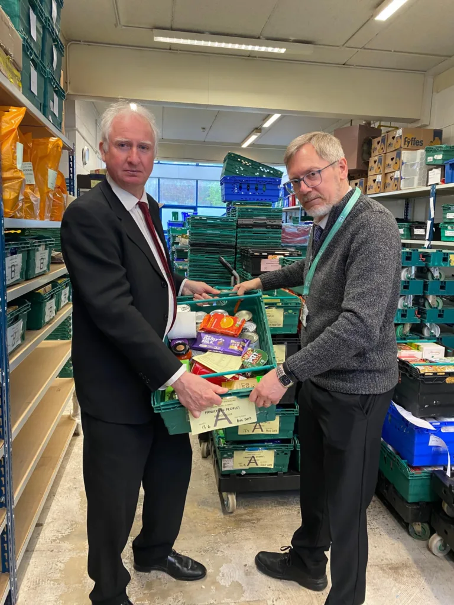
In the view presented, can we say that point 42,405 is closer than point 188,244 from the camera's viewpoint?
Yes

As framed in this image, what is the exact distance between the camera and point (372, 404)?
1.50 m

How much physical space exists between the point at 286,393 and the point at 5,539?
4.95ft

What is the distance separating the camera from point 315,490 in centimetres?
182

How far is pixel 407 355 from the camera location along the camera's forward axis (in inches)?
102

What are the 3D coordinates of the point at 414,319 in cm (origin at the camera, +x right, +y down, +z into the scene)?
(165, 15, 368)

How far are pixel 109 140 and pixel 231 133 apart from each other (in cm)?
921

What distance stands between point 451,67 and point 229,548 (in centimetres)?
624

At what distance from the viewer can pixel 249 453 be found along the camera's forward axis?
8.05 feet

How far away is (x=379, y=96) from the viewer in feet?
19.6

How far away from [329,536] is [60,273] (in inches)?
78.9

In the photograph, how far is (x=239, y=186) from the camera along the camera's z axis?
3.93 meters

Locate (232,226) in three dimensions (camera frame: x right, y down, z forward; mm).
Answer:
(41, -620, 3428)

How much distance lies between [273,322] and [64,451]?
5.30 feet

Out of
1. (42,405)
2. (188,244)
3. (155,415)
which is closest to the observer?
(155,415)

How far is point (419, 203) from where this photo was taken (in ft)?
19.7

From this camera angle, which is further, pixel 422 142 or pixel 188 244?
pixel 422 142

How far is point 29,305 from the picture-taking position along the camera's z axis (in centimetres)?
203

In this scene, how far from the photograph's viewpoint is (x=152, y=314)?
4.96 feet

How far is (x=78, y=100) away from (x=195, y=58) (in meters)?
1.74

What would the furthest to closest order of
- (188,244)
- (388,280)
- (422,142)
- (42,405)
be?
(422,142) → (188,244) → (42,405) → (388,280)

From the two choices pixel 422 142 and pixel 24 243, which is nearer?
pixel 24 243

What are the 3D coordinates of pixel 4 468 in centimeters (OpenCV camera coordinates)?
(-86, 64, 162)
